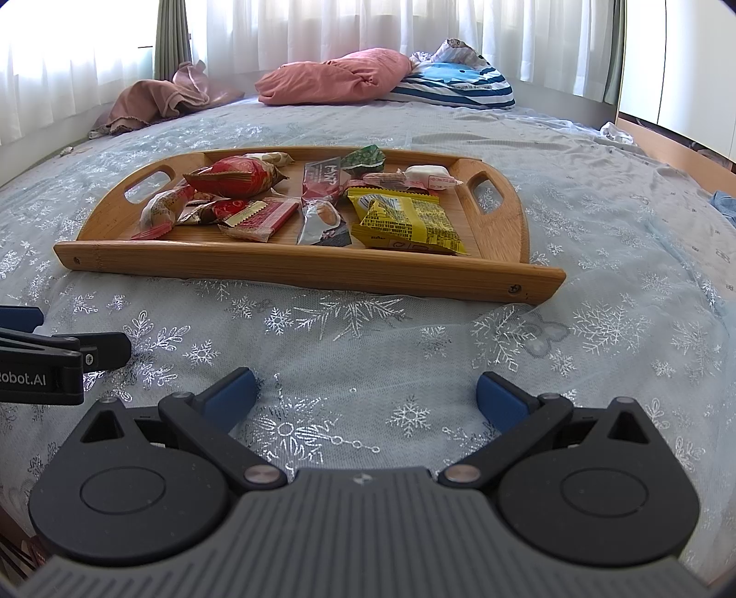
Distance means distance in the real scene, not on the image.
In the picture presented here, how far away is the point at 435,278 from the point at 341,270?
5.1cm

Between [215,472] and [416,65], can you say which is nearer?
[215,472]

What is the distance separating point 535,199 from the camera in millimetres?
319

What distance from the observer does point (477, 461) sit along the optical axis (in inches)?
2.35

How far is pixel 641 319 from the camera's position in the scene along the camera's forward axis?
169 millimetres

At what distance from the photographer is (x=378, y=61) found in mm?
1008

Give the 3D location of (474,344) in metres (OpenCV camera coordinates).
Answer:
(0.053, 0.025, 0.159)

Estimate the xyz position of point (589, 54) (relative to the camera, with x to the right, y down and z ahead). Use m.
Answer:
(1.095, -1.157, 1.091)

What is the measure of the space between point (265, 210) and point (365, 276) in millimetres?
113

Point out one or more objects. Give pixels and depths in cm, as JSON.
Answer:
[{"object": "wooden tray", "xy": [295, 267], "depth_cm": 18.7}, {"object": "green packet", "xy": [366, 159], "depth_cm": 31.7}, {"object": "yellow packet", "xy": [407, 221], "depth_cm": 21.4}, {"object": "red pouch", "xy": [232, 177], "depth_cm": 24.4}]

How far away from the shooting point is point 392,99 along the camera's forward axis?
1095mm

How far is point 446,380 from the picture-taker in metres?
0.14

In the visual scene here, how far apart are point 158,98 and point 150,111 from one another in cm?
5.8

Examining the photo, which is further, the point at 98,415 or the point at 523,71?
the point at 523,71

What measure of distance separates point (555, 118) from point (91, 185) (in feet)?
5.08

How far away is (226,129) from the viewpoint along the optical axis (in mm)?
630

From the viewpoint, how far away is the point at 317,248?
0.602ft

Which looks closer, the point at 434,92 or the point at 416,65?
the point at 434,92
